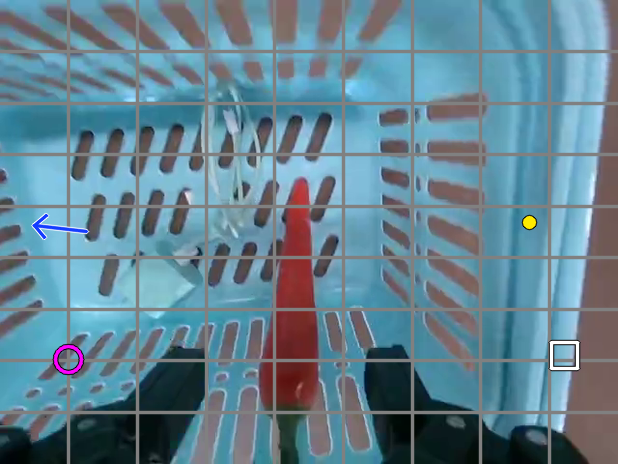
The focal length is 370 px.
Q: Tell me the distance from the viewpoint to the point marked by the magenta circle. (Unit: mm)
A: 265 millimeters
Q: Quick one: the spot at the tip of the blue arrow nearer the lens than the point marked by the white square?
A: no
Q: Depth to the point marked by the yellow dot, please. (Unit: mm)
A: 132 millimeters
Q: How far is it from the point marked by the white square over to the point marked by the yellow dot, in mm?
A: 51 millimeters
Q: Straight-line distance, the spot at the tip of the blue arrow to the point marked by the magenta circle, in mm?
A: 100 millimeters
